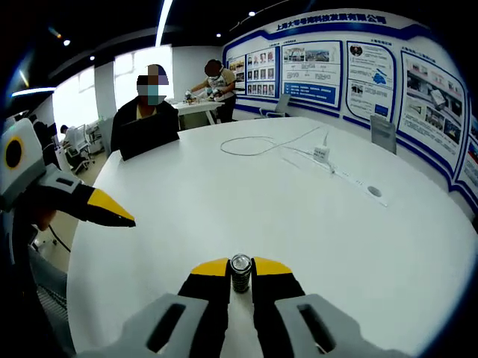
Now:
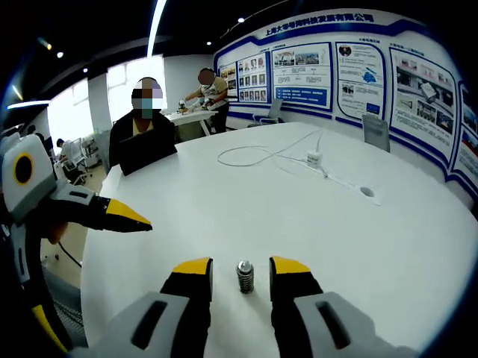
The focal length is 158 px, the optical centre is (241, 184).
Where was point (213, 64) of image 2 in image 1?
[222, 56]
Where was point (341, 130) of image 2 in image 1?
[348, 129]
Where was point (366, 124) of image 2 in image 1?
[374, 126]
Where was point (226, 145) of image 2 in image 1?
[231, 134]
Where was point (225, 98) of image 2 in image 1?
[233, 90]
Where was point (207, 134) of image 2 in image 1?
[212, 124]
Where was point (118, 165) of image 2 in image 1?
[118, 151]
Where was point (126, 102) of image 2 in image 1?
[132, 90]
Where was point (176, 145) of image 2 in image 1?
[179, 132]
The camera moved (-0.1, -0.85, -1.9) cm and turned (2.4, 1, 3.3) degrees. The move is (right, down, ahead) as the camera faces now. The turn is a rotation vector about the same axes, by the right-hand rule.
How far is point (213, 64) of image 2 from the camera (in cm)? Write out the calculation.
Same point in image 1: (222, 56)
Lens distortion: too large to triangulate
Estimated depth ≈ 374.1 cm
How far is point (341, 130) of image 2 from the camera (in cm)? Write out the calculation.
Same point in image 1: (348, 129)
Lens distortion: too large to triangulate
Estimated depth ≈ 171.8 cm
